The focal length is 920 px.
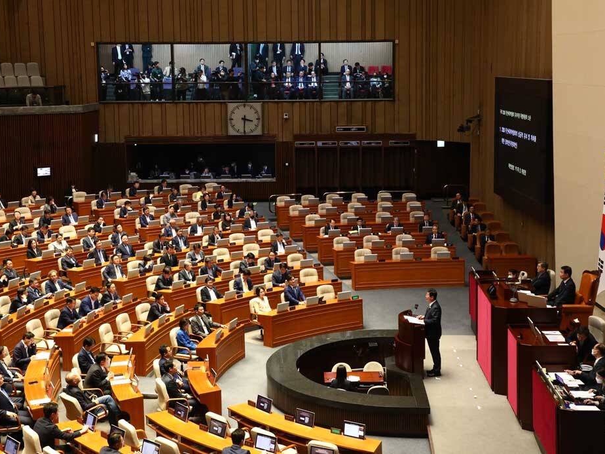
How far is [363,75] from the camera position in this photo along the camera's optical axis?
28532mm

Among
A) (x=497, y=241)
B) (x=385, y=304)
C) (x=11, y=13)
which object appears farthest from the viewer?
(x=11, y=13)

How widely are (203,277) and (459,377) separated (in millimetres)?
5494

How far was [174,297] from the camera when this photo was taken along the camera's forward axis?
1650cm

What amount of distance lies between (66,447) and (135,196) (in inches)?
622

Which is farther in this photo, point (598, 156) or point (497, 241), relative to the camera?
point (497, 241)

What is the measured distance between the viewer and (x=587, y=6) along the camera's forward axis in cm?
1408

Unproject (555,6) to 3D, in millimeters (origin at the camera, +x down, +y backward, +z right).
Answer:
(-3723, -15456, 4270)

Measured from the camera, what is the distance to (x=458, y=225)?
2395 cm

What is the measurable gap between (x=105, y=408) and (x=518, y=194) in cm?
1137

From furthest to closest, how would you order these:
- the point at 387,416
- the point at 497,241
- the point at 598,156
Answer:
the point at 497,241 → the point at 598,156 → the point at 387,416

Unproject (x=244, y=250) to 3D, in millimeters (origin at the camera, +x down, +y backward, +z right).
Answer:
(496, -19324, -1218)

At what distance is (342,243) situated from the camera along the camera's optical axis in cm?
2010

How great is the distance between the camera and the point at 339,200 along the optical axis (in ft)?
81.4

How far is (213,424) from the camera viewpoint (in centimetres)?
1021

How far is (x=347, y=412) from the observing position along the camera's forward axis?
38.6 feet

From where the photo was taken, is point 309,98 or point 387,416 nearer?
point 387,416

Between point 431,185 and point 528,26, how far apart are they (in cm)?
936

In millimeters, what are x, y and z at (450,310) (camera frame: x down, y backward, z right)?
(1581, -17430, 2807)

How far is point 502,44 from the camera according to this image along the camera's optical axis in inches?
898

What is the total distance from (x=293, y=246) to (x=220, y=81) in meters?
10.3

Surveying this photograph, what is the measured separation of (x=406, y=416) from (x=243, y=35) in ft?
61.3
